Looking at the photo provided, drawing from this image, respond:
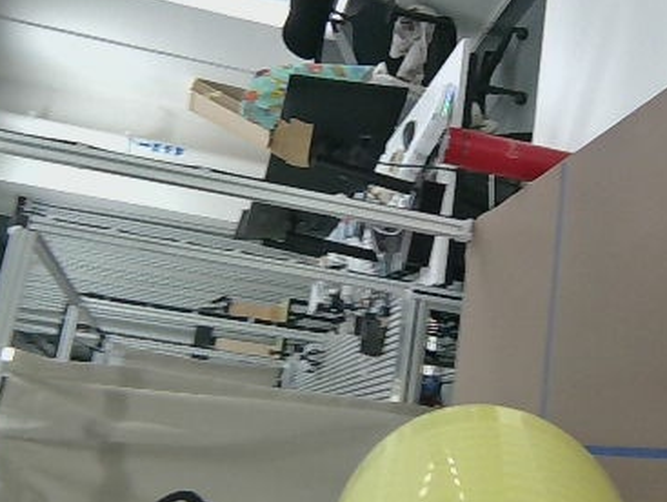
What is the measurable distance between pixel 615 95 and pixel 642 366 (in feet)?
1.85

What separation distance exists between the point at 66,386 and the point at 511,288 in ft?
3.63

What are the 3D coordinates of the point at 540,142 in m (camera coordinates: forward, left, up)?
(1.562, -0.392, 0.205)

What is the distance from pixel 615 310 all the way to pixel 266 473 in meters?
1.21

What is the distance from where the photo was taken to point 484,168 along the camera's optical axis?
1387 millimetres

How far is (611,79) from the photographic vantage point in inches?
51.18

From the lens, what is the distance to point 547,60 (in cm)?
159.6

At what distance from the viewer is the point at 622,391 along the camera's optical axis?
0.90 metres

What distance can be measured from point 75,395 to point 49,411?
6.1 centimetres

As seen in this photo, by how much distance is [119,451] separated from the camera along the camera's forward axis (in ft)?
6.34

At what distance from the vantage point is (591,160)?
1.08 meters

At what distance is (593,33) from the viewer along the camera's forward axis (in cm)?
140.7

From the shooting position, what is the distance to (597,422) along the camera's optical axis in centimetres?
94.1

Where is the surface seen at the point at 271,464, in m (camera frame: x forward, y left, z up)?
(1.969, 0.140, -0.492)

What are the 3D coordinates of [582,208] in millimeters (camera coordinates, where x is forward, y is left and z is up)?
(1081, -328, 56)

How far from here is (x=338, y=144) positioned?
7.846ft

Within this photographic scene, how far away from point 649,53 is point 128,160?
2.823ft

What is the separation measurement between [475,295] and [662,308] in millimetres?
622
